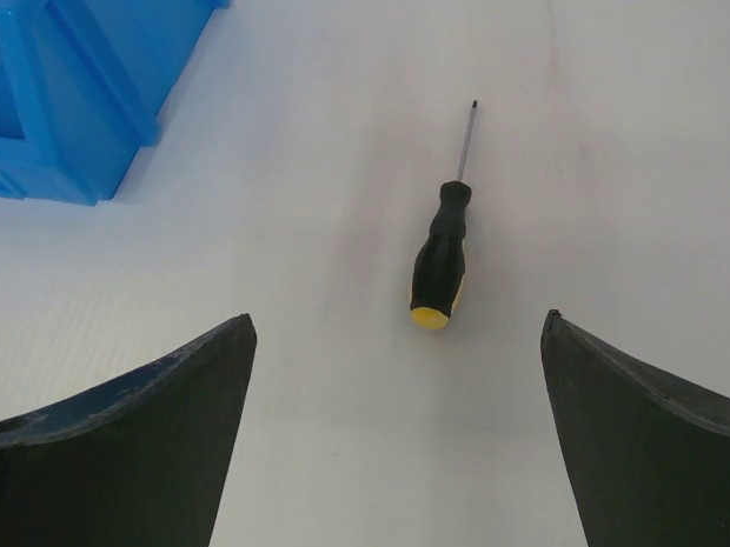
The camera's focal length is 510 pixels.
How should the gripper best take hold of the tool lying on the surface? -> It should grasp the tool firmly around its thick handle, with one finger on each side, rather than by the thin shaft.
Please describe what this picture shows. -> A screwdriver with a black and yellow handle lies on a pale surface between two dark gripper fingers, with part of a blue object visible in the upper left corner.
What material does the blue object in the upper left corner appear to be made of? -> It appears to be made of plastic.
distance camera the spot at pixel x=672, y=125
Measure in millimeters. -> 297 mm
